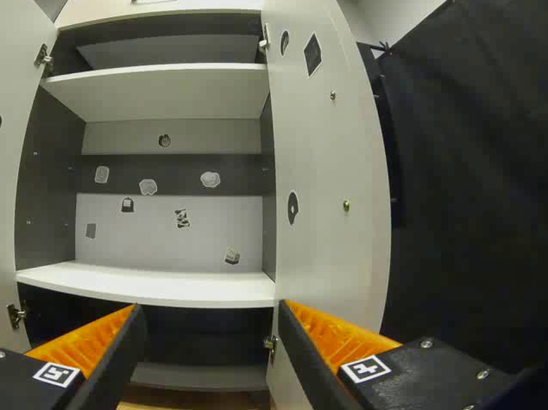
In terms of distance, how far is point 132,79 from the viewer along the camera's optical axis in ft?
1.449

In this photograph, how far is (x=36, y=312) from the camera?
0.375 metres

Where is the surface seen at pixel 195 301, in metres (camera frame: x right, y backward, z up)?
(-0.111, -0.387, -0.172)

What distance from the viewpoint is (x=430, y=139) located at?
0.888 metres

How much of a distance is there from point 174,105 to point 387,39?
178.6cm

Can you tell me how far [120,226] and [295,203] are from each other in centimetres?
52.5

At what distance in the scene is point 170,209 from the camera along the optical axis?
66.9cm

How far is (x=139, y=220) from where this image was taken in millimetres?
649

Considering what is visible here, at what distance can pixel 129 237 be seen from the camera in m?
0.641

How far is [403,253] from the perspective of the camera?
95.2 cm

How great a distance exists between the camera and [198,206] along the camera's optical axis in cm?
68.5

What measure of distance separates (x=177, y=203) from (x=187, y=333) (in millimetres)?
388

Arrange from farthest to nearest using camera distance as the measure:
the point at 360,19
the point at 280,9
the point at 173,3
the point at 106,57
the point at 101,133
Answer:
the point at 360,19 > the point at 101,133 > the point at 106,57 > the point at 173,3 > the point at 280,9

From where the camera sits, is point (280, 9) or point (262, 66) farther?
point (262, 66)

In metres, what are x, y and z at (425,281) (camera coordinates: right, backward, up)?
(0.561, -0.850, -0.318)

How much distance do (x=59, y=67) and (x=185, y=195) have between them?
49.0 cm

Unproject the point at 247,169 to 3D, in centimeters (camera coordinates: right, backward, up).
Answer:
(-6.9, -71.6, 10.6)

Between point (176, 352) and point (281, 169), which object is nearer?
point (281, 169)

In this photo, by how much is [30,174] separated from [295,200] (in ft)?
1.674

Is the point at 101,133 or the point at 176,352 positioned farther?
the point at 101,133

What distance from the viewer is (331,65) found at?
0.680 feet

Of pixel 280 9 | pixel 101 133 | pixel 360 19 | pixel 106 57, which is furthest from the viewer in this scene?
pixel 360 19

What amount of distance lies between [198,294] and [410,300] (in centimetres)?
81.8
